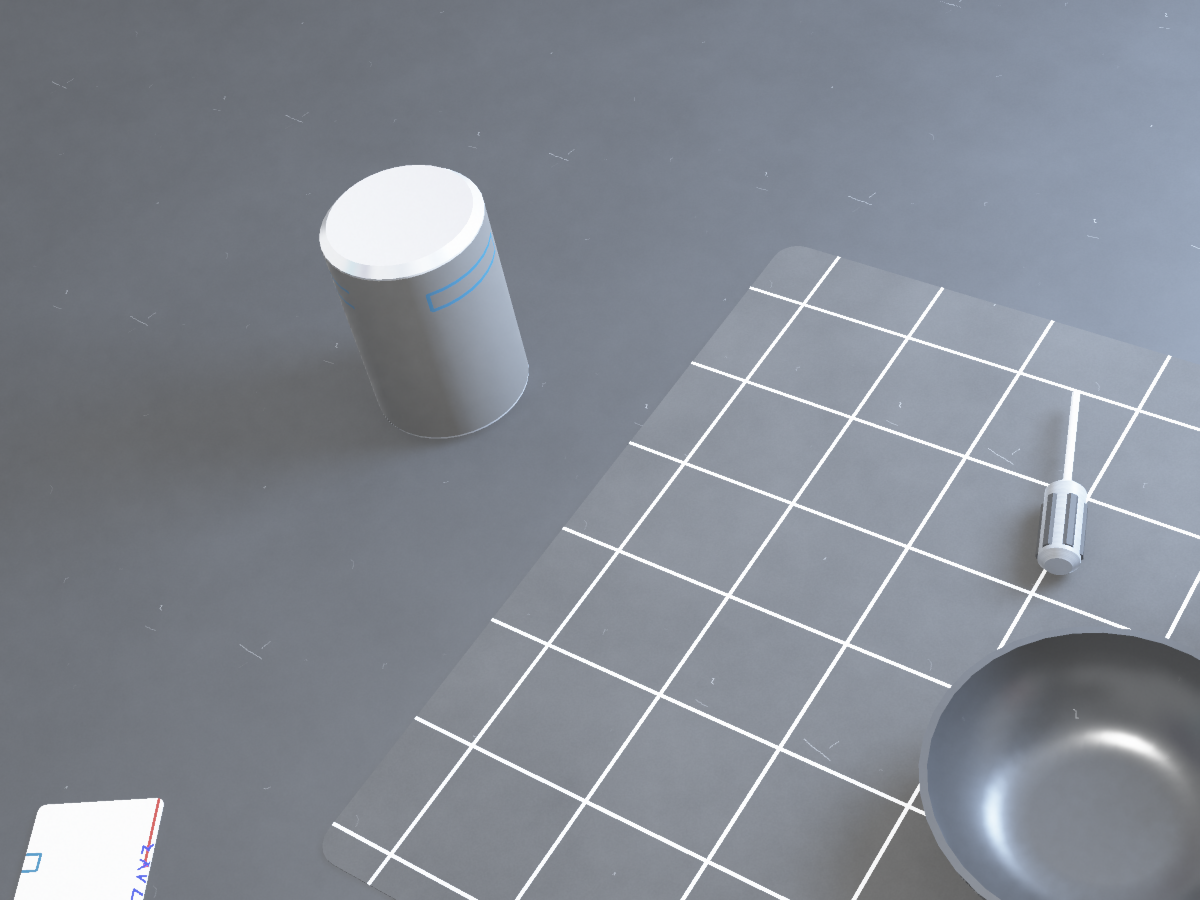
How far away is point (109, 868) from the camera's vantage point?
0.719m

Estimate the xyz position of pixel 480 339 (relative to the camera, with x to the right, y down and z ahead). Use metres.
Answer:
(-0.053, -0.049, 0.808)

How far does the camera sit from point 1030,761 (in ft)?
2.231

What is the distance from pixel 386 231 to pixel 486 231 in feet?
0.142

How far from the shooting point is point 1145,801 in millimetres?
661

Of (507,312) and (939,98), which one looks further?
(939,98)

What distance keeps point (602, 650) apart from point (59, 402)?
332 millimetres

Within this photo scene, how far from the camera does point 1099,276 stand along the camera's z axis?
2.784ft

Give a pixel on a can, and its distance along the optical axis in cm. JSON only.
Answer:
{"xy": [426, 300], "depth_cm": 77.8}

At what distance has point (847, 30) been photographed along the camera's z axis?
100.6cm

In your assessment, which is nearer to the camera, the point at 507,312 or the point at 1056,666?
the point at 1056,666

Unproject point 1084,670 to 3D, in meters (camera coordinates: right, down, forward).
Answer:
(0.183, 0.083, 0.684)

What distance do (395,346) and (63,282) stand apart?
265 millimetres

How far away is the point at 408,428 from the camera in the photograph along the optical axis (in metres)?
0.844

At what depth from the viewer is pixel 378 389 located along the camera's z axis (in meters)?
0.837

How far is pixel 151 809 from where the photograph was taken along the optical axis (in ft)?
2.409

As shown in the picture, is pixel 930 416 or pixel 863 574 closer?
pixel 863 574

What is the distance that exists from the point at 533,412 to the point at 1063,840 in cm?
32.0
